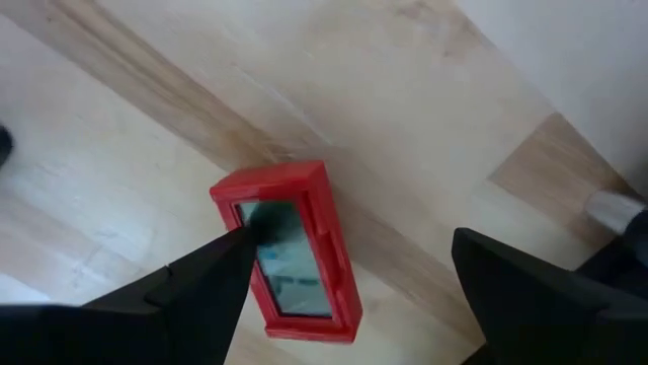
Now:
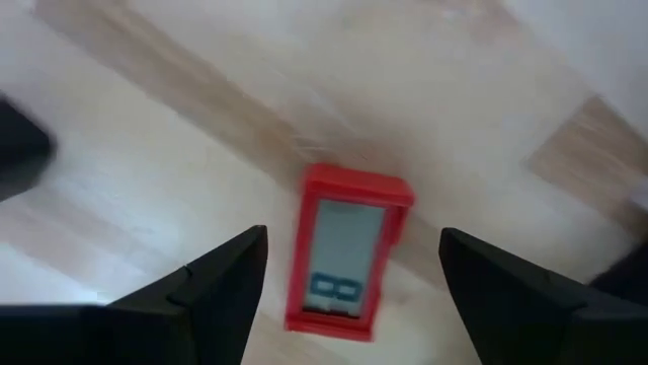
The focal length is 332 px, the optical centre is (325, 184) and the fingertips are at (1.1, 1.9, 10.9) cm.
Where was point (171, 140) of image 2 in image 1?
[137, 141]
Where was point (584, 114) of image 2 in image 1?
[546, 130]
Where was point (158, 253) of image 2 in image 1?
[121, 258]
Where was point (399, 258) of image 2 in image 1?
[363, 262]
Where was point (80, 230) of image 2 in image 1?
[37, 235]
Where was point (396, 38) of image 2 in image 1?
[368, 48]
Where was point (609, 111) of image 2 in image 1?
[568, 128]
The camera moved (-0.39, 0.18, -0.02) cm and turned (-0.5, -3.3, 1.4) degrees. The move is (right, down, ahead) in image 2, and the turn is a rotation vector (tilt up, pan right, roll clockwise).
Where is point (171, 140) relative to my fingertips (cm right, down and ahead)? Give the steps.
Same point in image 1: (137, 141)
Lens distortion: small
Corrected for the turn = (137, 141) rotated by (0.5, 3.3, -1.4) degrees = (160, 144)
Parallax in x = 160 − 171 = -11 px
Pixels from centre = 160 − 325 = -165 px
Depth = (focal length × move right − pixels from centre × move ahead) / parallax = (332 × (-0.39) − (-165) × (-0.02)) / (-11) = (-129.48 − 3.3) / (-11) = -132.78 / (-11) = 12.1 cm
Right of the camera = (x − centre x) × depth / focal length = (171 − 325) × 12.1 / 332 = -5.6 cm
Down from the camera = (y − centre y) × depth / focal length = (140 − 184) × 12.1 / 332 = -1.6 cm
From the fingertips = (right, down, depth) − fingertips = (-5.6, -1.6, 12.1) − (1.1, 1.9, 10.9) = (-6.7, -3.5, 1.2) cm
Is that point where the fingertips would close? no
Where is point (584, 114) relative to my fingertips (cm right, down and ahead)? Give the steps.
Same point in image 1: (546, 130)
Lens distortion: small, but the point shifts too little to triangulate reliably
Depth ≈ 10.8 cm
Right of the camera = (x − centre x) × depth / focal length = (584 − 325) × 10.8 / 332 = 8.4 cm
Down from the camera = (y − centre y) × depth / focal length = (114 − 184) × 10.8 / 332 = -2.3 cm
From the fingertips = (right, down, depth) − fingertips = (8.4, -2.3, 10.8) − (1.1, 1.9, 10.9) = (7.3, -4.2, -0.1) cm
Is that point where the fingertips would close? no
